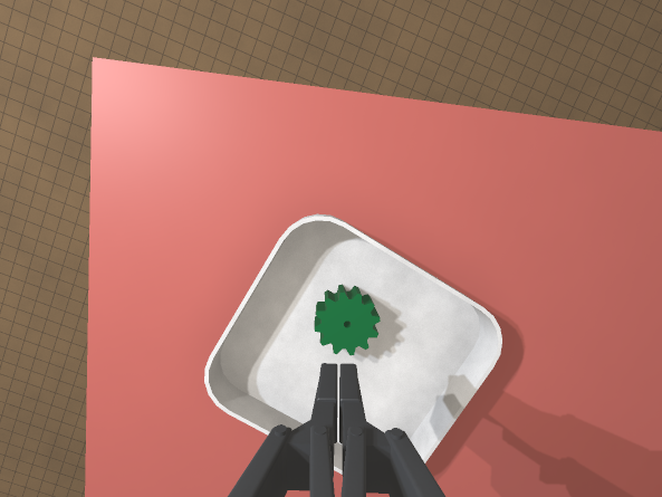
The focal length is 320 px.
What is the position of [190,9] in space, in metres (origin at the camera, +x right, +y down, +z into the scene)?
(-0.105, -0.178, 0.234)

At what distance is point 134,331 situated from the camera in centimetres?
26.8

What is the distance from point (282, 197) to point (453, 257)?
14.9cm

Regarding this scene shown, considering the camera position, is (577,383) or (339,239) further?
(577,383)

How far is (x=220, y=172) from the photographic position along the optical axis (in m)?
0.250

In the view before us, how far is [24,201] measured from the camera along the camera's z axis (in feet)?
0.825

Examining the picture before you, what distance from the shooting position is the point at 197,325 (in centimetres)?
26.8

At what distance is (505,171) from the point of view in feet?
0.841

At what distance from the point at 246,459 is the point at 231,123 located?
289 mm

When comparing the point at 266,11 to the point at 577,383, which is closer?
the point at 266,11

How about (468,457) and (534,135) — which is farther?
(468,457)

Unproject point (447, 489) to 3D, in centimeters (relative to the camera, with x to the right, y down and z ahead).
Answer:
(10.7, 22.2, 29.9)

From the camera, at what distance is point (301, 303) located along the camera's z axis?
0.265 m

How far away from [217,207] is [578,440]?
0.381 m

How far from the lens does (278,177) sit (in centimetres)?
25.2

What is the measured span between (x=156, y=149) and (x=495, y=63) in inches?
10.66

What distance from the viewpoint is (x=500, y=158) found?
255 millimetres
